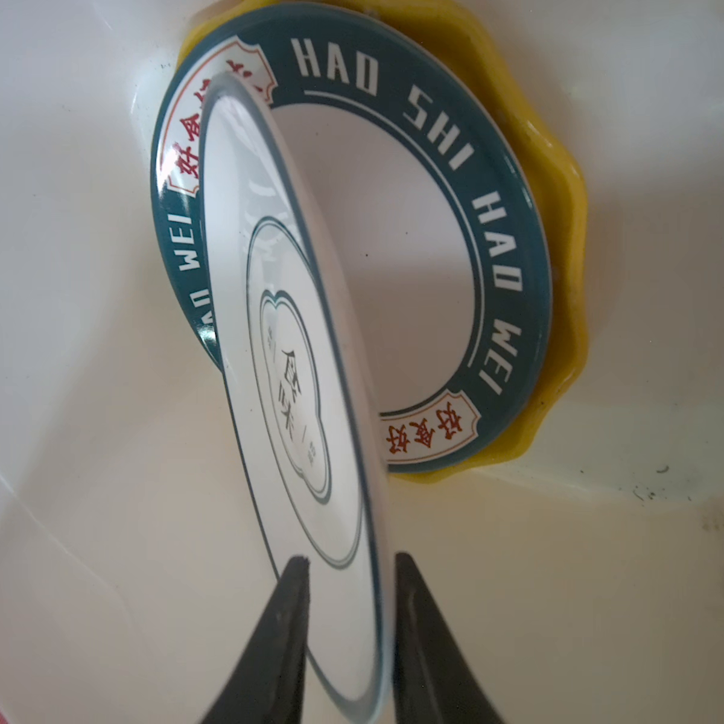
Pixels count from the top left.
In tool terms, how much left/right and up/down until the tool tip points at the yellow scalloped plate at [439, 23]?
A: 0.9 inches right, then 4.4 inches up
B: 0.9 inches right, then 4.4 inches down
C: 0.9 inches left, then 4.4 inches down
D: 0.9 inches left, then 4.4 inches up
A
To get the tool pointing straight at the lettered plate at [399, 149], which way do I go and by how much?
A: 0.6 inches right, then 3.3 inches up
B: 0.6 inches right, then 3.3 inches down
A
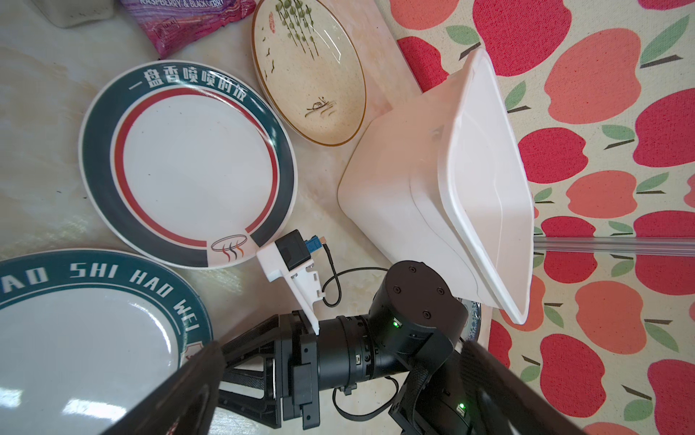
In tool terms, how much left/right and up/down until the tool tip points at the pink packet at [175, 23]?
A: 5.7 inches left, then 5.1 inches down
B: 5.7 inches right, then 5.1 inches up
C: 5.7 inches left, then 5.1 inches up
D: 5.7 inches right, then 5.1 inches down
C
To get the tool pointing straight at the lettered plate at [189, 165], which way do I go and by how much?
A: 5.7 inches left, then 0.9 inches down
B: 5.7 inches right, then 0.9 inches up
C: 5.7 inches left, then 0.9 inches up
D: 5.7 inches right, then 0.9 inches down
C
